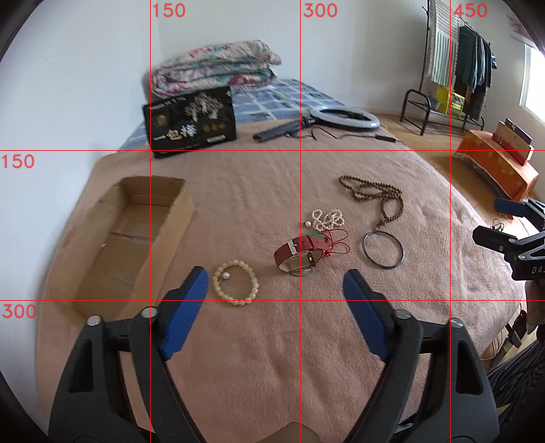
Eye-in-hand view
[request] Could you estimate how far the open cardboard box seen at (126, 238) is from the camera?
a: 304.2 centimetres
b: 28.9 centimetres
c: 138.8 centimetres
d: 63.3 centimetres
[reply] b
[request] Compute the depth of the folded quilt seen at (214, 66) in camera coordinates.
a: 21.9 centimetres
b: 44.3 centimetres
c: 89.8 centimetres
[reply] c
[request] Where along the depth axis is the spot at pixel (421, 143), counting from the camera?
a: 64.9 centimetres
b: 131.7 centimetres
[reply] b
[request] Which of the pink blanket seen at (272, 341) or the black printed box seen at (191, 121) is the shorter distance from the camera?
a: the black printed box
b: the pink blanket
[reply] b
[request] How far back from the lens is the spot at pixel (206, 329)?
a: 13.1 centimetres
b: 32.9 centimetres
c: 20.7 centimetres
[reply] c
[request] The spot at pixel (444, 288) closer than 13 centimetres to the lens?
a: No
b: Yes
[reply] a
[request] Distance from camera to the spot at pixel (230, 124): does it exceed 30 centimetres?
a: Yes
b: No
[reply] a
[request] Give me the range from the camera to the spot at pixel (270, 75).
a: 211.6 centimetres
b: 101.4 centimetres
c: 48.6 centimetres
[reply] b
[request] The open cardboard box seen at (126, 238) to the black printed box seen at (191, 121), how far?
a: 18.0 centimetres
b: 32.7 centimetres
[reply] b
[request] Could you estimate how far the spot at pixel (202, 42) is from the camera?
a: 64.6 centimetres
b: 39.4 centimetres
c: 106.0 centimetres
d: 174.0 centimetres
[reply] c
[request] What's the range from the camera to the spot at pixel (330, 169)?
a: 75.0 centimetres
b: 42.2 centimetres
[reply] b
